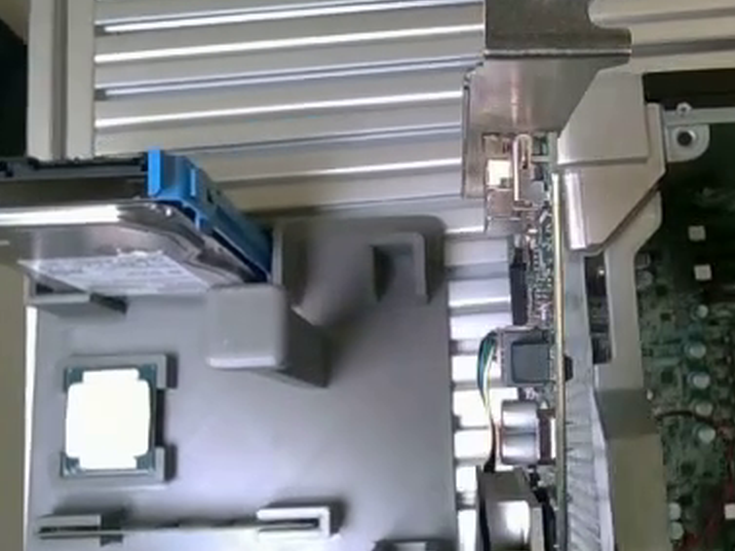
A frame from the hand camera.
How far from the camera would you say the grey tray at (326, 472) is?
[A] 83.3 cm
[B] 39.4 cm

[B] 39.4 cm

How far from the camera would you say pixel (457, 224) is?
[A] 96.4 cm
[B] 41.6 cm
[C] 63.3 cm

[B] 41.6 cm

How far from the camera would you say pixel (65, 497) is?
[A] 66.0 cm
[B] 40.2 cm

[B] 40.2 cm

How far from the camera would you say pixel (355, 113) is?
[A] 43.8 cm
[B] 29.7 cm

[A] 43.8 cm

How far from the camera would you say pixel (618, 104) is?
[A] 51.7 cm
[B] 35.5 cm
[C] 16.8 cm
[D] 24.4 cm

[D] 24.4 cm

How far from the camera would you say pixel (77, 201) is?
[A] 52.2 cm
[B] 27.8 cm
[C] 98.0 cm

[B] 27.8 cm

